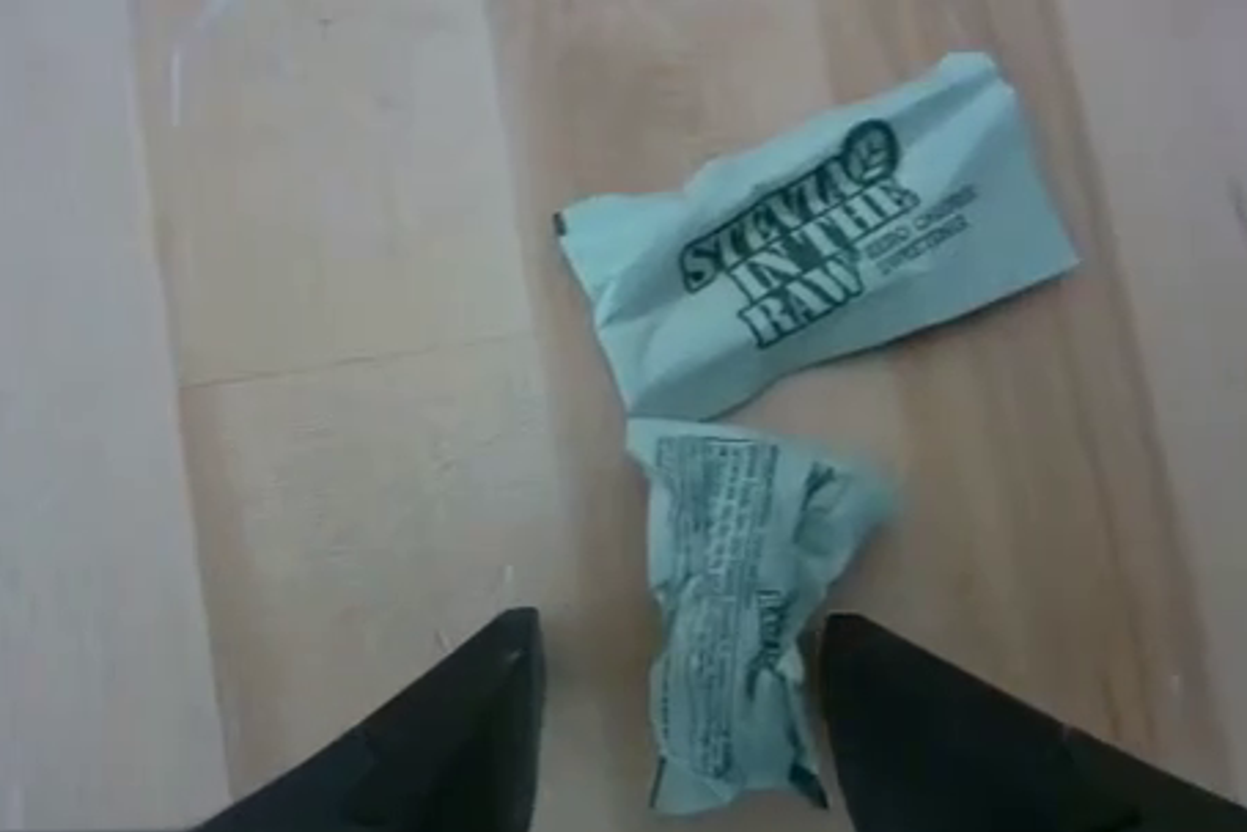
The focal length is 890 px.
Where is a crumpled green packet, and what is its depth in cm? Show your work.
Position in the image: (740, 654)
Edge pixels: (755, 432), (778, 788)
Size in the image = √((778 - 755)² + (788 - 432)²) = 357 px
True size ≈ 4.0 cm
Distance = focal length × true size / size in the image = 890 × 4.0 / 357 = 10.0 cm
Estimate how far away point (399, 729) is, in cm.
7.4
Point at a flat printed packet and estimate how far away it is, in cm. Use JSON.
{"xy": [817, 232], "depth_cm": 11.2}
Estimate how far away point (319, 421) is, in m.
0.111
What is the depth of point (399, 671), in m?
0.109
